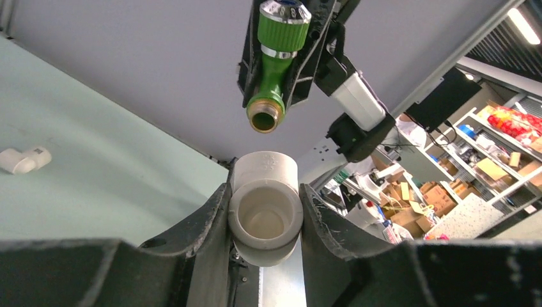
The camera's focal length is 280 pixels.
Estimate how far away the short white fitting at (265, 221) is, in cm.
13.1
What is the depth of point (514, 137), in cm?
372.7
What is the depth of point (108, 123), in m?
0.698
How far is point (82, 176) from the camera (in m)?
0.547
